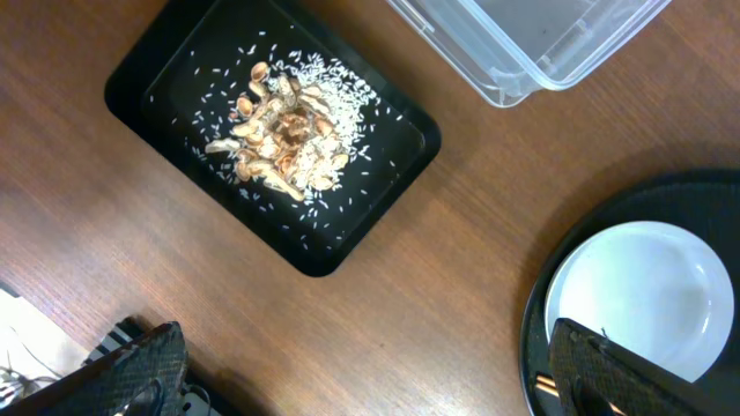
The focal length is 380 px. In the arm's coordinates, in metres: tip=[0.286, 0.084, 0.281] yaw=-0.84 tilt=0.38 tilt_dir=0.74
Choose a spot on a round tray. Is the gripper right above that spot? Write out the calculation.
Round tray: pixel (689, 200)
Going straight down, the gripper lands at: (371, 221)
Gap right in the image ~ 0.323 m
Gap up in the image ~ 0.025 m
Image right, in the arm's axes = (cos(yaw), sin(yaw)) = (cos(-0.84), sin(-0.84)) = (0.667, -0.745)
Image up, in the arm's axes = (-sin(yaw), cos(yaw)) = (0.745, 0.667)
Move = gap right * image right + gap up * image up = 0.323 * (0.667, -0.745) + 0.025 * (0.745, 0.667) = (0.234, -0.224) m
Goal = tip + move = (0.286, 0.084) + (0.234, -0.224) = (0.520, -0.140) m
Distance to move = sqrt(0.234**2 + (-0.224)**2) = 0.324 m
Lined up (within 0.02 m)? 0.324 >= 0.02, so no
